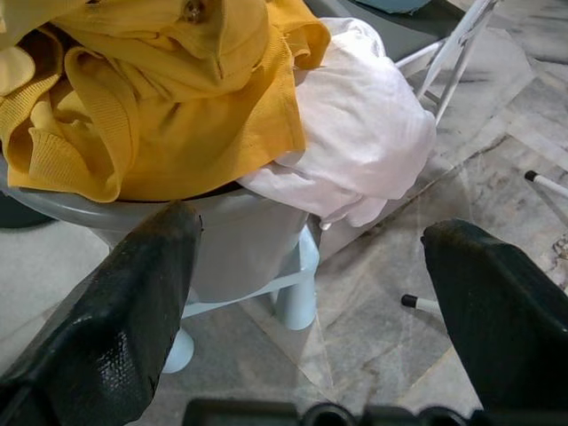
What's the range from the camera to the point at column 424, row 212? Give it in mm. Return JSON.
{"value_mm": 942}
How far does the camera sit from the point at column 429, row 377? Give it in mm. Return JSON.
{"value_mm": 742}
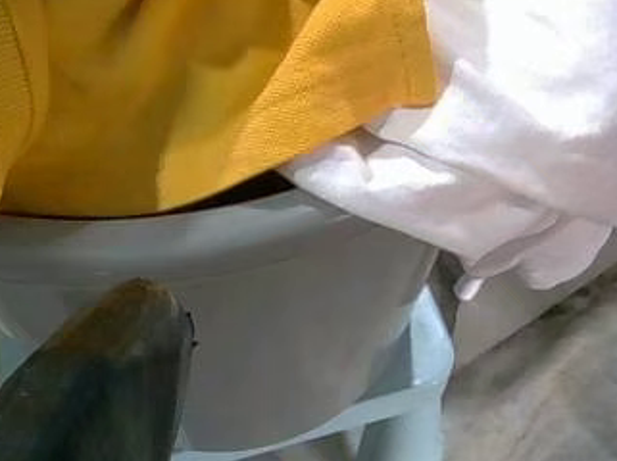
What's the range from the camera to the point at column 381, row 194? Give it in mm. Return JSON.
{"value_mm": 207}
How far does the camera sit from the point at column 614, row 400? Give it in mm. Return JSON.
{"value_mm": 806}
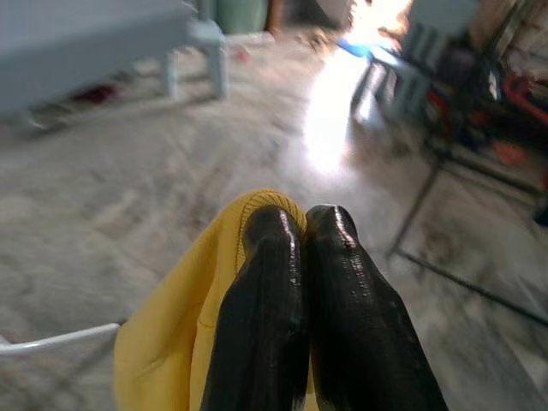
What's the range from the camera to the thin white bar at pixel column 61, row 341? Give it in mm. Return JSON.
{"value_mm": 778}
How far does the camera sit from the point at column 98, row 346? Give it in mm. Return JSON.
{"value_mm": 843}
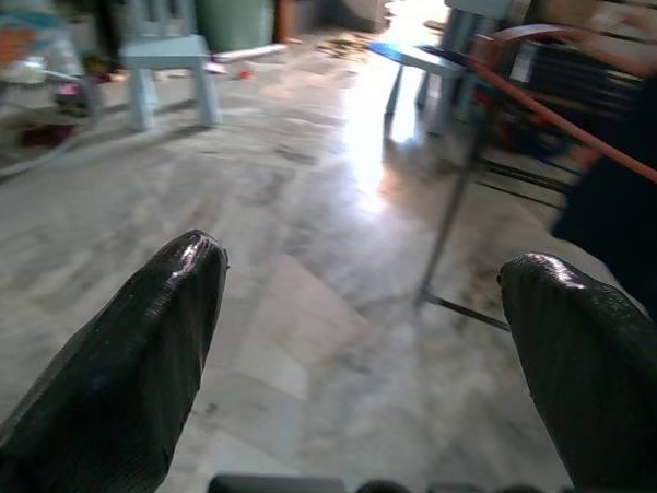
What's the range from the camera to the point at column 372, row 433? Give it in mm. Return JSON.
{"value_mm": 867}
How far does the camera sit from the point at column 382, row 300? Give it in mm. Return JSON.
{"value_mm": 1124}
